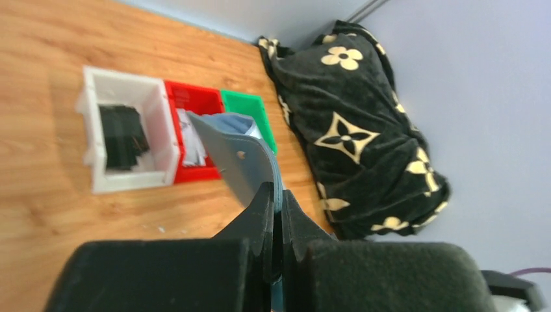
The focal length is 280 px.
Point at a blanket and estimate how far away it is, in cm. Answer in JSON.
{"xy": [383, 190], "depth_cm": 71.8}
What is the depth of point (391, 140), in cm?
74.4
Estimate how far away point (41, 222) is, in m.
0.368
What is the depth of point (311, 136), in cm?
79.2
